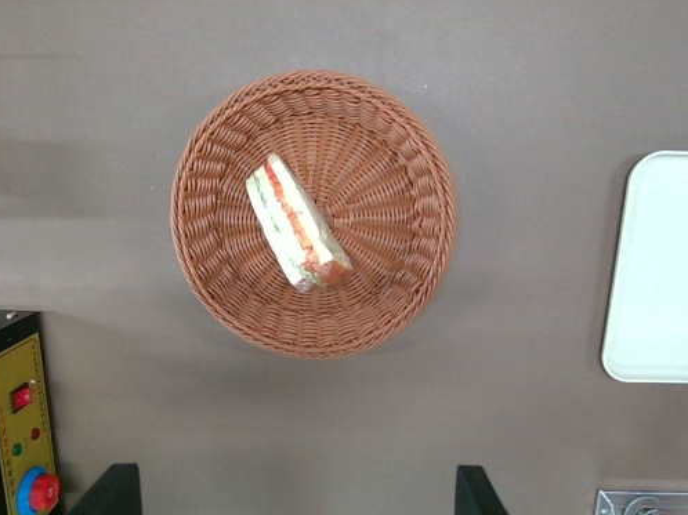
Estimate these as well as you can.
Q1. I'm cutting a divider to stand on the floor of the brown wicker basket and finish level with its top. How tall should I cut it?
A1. 4 centimeters.

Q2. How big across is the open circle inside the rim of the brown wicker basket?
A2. 28 centimeters.

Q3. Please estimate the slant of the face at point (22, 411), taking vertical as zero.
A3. 0°.

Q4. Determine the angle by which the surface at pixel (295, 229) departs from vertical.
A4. 51°.

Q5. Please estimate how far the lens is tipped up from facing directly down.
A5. 10°.

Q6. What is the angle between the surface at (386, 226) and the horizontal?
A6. 1°.

